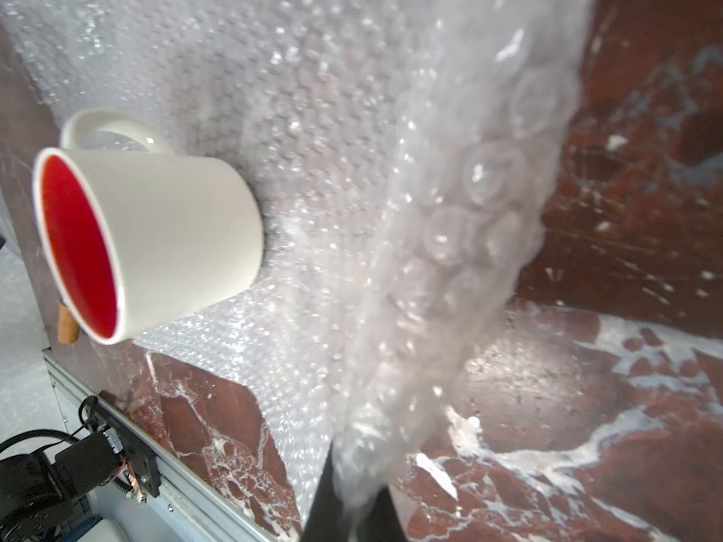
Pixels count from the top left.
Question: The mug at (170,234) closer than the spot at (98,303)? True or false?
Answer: true

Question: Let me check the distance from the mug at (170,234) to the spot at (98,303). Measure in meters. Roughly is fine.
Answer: Straight-line distance, the mug at (170,234) to the spot at (98,303): 0.07 metres.

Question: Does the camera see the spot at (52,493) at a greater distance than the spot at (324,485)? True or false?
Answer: true

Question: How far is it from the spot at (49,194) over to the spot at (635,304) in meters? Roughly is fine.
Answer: The actual distance between the spot at (49,194) and the spot at (635,304) is close to 0.26 metres.

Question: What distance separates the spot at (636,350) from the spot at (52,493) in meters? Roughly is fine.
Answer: The distance of the spot at (636,350) from the spot at (52,493) is about 0.58 metres.

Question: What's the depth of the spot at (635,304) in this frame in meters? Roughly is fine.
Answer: The camera sees the spot at (635,304) at a depth of 0.11 metres.

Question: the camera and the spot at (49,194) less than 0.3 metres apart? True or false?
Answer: true

